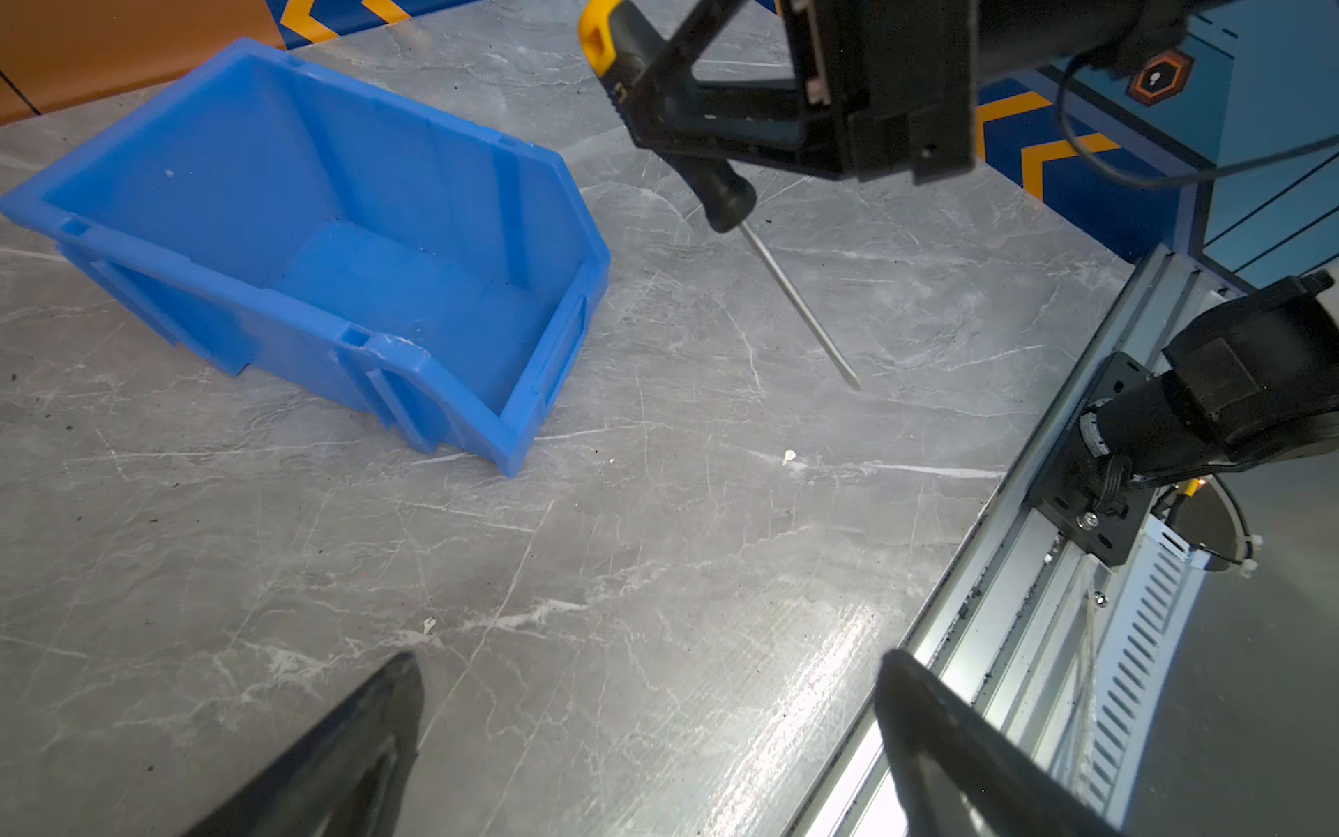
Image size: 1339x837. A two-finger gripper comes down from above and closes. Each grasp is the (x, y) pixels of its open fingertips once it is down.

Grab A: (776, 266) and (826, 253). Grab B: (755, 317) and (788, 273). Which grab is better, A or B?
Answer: B

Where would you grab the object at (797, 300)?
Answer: [[785, 353], [809, 299]]

